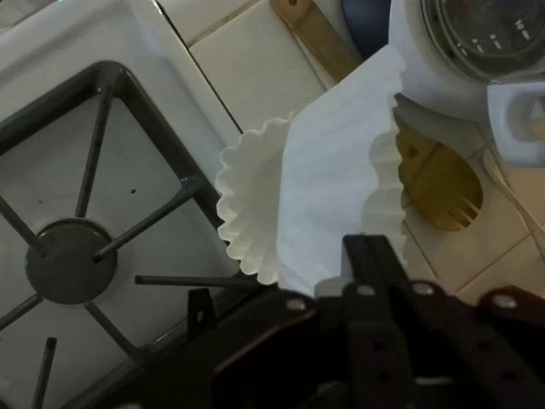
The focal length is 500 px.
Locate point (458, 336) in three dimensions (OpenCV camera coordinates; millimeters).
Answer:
(37, 27, 100)

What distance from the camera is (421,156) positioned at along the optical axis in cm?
46.1

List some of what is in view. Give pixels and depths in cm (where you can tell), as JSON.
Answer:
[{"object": "coffee filter", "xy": [333, 171]}, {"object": "coffee maker", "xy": [439, 88], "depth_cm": 40.8}]

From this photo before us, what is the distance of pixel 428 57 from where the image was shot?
0.394 metres

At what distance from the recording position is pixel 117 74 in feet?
1.228

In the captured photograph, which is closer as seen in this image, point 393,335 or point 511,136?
point 393,335

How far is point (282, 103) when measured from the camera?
1.393 feet

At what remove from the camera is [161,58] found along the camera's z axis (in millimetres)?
395

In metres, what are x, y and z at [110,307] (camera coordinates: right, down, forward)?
(-0.144, 0.092, 0.447)

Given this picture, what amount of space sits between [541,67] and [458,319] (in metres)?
0.287

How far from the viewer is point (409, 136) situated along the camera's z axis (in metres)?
0.454

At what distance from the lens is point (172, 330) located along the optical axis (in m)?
0.448

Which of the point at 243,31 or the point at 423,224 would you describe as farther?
the point at 423,224

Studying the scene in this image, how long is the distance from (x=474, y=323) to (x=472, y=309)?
21 mm

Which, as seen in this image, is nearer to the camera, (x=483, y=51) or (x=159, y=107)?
(x=483, y=51)

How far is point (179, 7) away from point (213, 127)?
0.095 m

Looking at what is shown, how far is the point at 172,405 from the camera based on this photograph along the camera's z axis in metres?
0.089

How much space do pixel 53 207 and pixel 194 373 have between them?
0.367 meters
